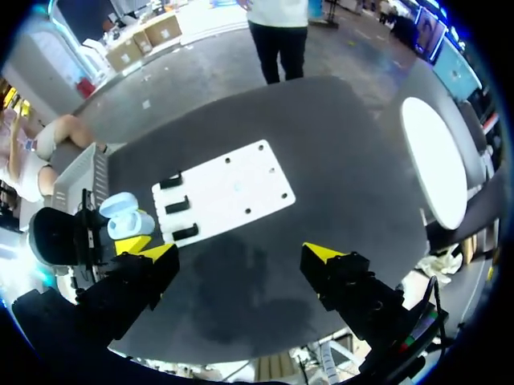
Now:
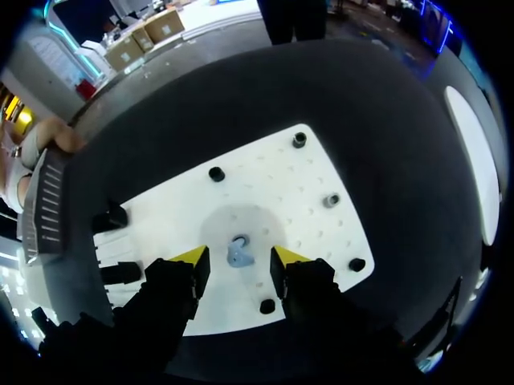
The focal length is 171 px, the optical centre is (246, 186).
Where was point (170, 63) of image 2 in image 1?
[169, 68]
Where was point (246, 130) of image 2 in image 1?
[242, 144]
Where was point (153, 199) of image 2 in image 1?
[200, 173]
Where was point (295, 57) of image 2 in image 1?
[269, 100]
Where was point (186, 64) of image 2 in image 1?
[185, 70]
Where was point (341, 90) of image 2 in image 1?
[290, 122]
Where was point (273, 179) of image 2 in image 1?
[252, 164]
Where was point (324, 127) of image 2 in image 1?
[276, 143]
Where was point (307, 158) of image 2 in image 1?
[266, 156]
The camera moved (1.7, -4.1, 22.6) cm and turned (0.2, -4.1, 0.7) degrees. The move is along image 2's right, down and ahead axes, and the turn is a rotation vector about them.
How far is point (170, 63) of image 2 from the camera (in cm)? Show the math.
Match in image 1: (169, 68)
Lens distortion: too large to triangulate
Estimated depth: about 152.3 cm
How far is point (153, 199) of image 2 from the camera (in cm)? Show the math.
Match in image 1: (200, 173)
Lens distortion: too large to triangulate
Estimated depth: about 15.5 cm
